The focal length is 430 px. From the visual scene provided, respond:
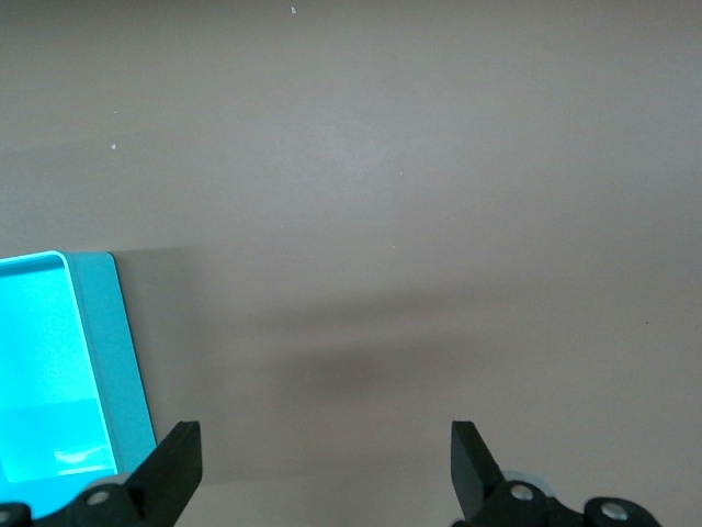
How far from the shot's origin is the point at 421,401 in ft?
1.880

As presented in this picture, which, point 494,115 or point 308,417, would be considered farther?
point 308,417

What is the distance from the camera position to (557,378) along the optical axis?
0.563 m

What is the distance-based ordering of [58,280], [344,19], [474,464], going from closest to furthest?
[474,464] < [344,19] < [58,280]

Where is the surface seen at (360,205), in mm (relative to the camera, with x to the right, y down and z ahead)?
(7, -79, 540)

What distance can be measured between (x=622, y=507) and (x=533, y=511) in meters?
0.019

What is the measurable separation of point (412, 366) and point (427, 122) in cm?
31.3

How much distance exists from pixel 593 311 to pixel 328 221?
0.364m

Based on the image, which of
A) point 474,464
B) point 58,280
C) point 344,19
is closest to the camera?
point 474,464

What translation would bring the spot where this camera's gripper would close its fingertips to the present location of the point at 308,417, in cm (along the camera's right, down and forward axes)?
(-5.2, 14.2, 41.7)

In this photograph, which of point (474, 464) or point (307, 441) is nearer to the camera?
point (474, 464)

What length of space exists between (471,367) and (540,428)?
130 millimetres

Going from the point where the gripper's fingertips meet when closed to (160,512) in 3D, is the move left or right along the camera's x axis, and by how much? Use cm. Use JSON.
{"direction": "left", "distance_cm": 4.5}

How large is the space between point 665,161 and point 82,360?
0.805 m

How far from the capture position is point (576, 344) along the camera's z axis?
55.6 centimetres

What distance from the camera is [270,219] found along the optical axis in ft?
1.791

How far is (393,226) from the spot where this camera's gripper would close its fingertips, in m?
0.400

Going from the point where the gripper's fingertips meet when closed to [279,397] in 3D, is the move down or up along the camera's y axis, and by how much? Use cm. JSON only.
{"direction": "down", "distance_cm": 11.4}

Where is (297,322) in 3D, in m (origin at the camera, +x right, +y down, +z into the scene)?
(-0.075, 0.071, 0.563)

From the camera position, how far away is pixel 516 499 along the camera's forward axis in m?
0.101

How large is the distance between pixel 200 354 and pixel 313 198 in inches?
10.23

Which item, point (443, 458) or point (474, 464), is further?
point (443, 458)

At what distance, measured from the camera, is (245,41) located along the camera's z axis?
51.7 cm

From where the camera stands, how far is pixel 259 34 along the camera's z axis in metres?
0.516

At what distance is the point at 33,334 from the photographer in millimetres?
578

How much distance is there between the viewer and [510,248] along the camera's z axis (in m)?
0.542

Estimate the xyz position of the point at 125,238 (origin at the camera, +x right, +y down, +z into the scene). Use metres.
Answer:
(-0.300, -0.039, 0.555)
